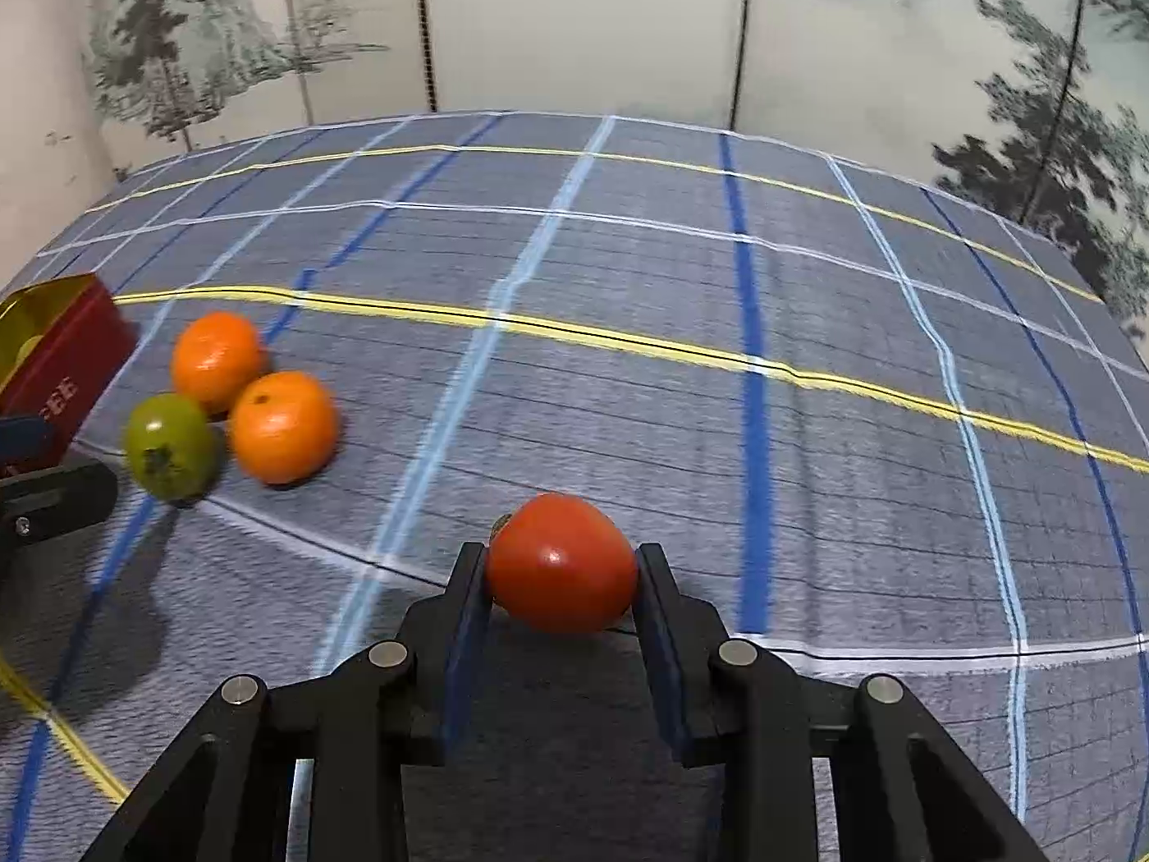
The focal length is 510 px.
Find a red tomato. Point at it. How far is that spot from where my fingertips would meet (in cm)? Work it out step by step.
Where the fingertips would meet: pixel (562, 567), depth ≈ 12.9 cm
Red tomato: pixel (560, 569), depth ≈ 10.0 cm
Forward = object depth - fingertip depth = 10.0 - 12.9 = -2.9 cm
Right of the fingertips ≈ -0.1 cm
Down from the fingertips ≈ -0.8 cm
Straight-line distance = √(forward² + right² + down²) = √((-2.9)² + (-0.1)² + (-0.8)²) = 3.0 cm
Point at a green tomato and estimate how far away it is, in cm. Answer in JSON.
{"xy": [173, 451], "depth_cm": 12.9}
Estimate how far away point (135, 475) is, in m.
0.128
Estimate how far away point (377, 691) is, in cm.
6.6
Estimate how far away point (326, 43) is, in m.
0.743
